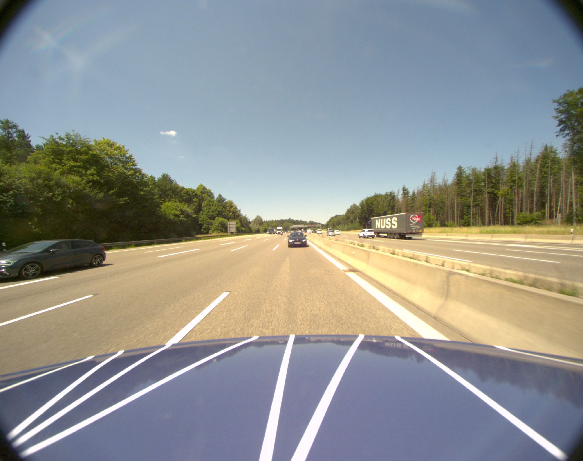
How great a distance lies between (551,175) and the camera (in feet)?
183

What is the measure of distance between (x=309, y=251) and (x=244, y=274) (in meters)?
8.24

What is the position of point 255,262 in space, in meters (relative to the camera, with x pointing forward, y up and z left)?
(11.16, -1.59, 2.03)

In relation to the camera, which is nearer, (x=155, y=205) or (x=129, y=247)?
(x=129, y=247)

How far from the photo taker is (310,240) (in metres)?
30.3

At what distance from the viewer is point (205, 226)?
75.4 metres

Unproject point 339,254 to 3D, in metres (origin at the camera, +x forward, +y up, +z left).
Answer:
(11.15, -1.16, -2.52)

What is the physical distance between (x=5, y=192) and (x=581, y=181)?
90.2 metres

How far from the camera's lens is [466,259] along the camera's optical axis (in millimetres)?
11270

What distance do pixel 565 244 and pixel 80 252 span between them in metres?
36.7

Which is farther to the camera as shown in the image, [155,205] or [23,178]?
[155,205]

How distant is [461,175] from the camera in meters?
71.8

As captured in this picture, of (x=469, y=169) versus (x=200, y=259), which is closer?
(x=200, y=259)

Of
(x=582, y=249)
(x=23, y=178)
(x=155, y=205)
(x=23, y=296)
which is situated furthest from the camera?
(x=155, y=205)

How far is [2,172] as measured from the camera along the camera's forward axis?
17662 mm

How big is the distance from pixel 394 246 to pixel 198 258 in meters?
17.4

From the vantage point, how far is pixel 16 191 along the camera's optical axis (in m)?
18.2

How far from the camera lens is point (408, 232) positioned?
2940 centimetres

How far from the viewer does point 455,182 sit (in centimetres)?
7811

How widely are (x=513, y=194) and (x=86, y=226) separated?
105 m

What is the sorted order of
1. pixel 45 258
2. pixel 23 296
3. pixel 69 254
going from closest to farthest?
pixel 23 296 < pixel 45 258 < pixel 69 254

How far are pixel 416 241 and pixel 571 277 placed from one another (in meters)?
21.8

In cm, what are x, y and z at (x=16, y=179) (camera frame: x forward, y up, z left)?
(1859, 478, 2504)
